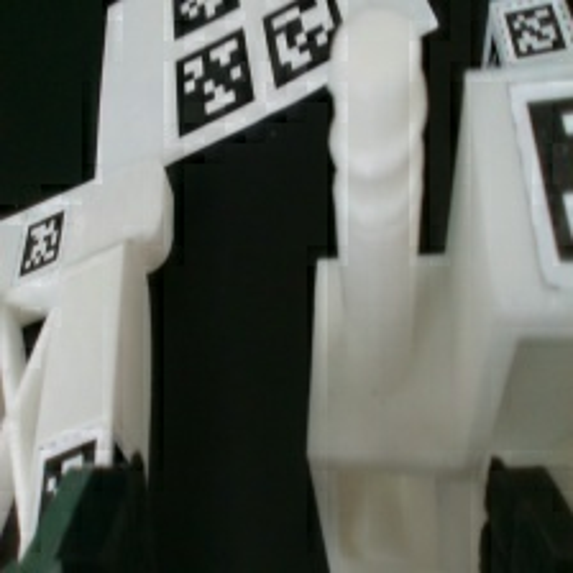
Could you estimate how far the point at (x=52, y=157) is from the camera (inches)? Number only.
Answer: 10.3
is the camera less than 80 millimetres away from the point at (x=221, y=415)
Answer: No.
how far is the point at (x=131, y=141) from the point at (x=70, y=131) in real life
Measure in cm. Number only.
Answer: 5.0
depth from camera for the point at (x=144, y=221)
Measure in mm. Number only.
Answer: 190
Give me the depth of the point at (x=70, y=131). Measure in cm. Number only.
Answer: 26.8
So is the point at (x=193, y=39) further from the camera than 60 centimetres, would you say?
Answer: No.
